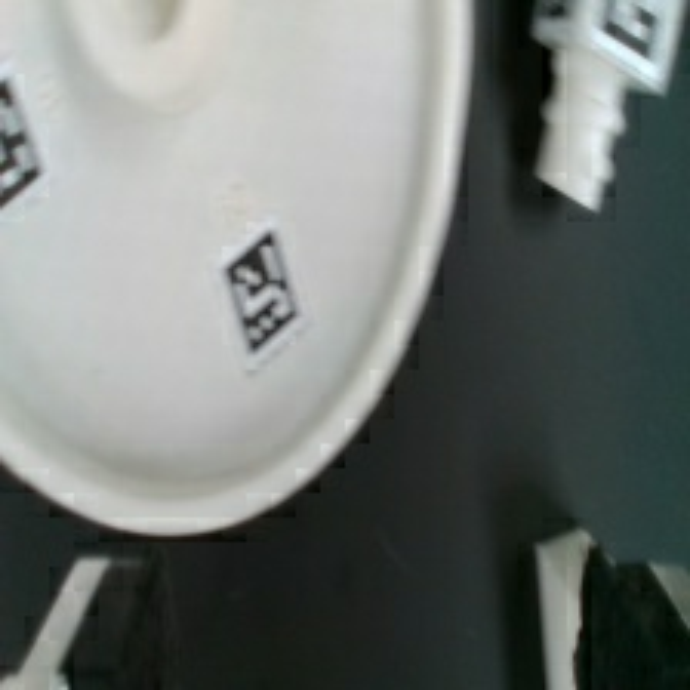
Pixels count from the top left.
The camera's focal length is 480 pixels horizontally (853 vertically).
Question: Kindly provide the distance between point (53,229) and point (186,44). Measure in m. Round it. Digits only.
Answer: 0.06

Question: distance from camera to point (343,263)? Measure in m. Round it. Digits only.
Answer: 0.18

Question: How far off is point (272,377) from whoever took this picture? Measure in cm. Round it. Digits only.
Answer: 18

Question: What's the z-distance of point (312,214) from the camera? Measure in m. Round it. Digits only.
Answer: 0.18

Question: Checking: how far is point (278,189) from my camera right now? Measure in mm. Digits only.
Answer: 176

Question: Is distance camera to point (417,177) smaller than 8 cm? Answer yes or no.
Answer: No

